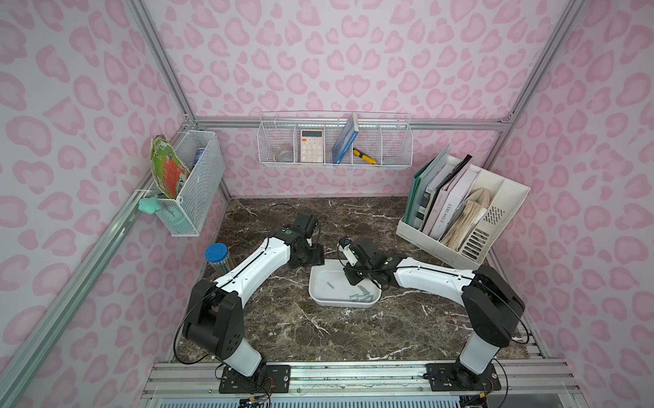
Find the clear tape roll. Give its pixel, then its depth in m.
(282, 156), 0.956 m
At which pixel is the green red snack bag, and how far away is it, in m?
(168, 169), 0.768 m
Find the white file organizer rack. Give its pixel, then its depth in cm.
(485, 219), 105.4 cm
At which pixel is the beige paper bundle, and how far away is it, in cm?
(475, 208), 88.2 cm
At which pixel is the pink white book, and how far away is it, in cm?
(456, 189), 88.9 cm
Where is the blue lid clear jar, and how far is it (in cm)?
(216, 253), 79.4 cm
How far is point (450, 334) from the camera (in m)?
0.830
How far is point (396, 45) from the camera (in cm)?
80.0
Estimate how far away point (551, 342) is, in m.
0.823
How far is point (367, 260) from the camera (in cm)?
69.1
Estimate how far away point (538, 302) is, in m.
0.888
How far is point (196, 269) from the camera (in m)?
1.014
